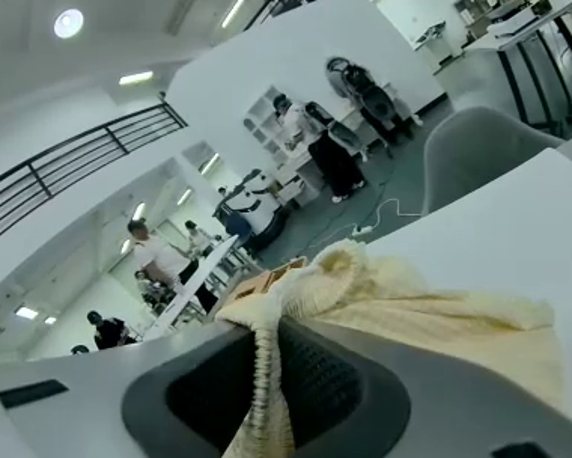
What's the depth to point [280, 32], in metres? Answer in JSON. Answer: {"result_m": 2.768}
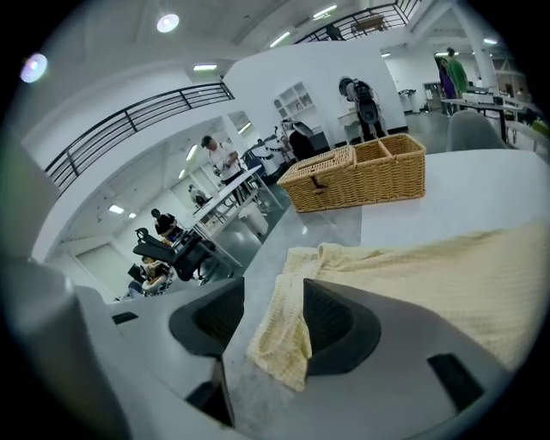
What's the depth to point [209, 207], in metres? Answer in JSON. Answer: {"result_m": 1.327}
